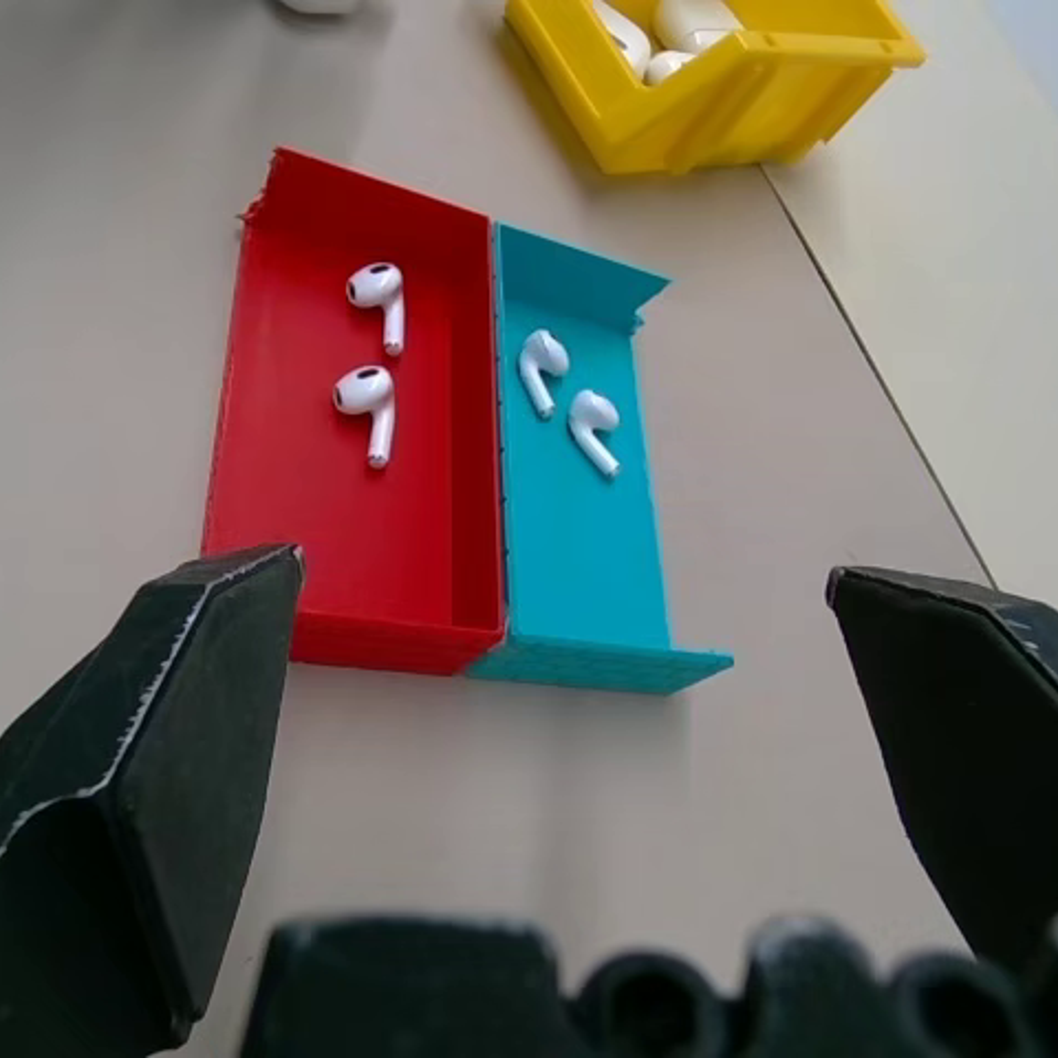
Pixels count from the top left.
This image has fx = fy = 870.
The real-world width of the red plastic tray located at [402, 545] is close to 80 mm.
